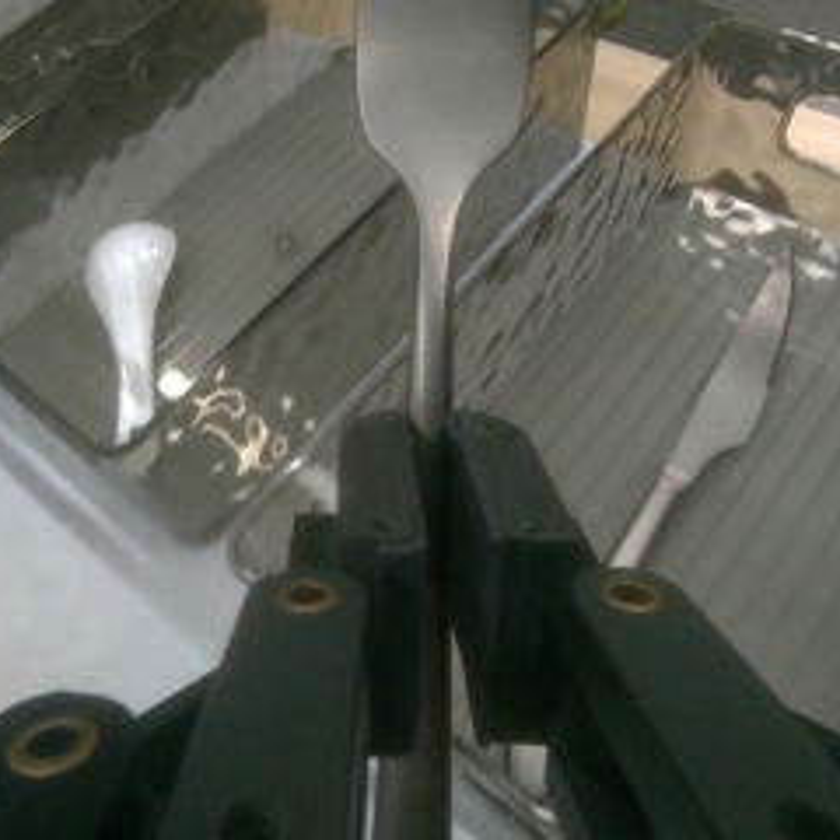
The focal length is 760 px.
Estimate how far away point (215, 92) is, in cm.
36.2
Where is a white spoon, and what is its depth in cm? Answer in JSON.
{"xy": [131, 257], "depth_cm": 32.8}
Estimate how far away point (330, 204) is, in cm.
35.4
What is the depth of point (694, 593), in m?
0.244
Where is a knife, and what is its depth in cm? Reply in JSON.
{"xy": [733, 397], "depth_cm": 27.6}
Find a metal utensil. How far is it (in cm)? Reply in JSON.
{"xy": [439, 47], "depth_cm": 9.0}
